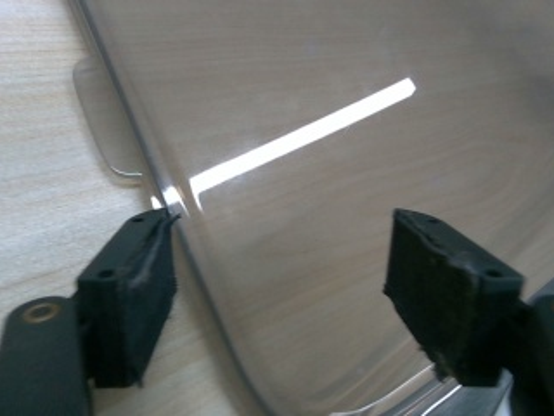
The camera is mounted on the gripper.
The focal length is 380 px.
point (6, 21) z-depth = 11.2 cm
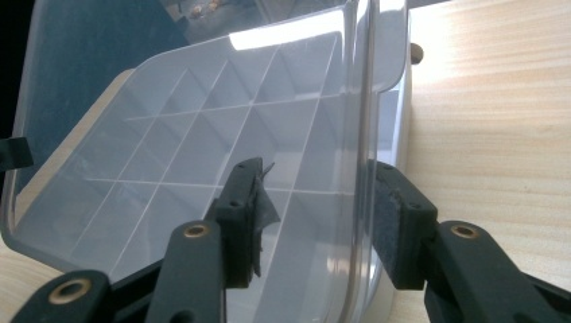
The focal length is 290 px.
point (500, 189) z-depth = 18.9 cm
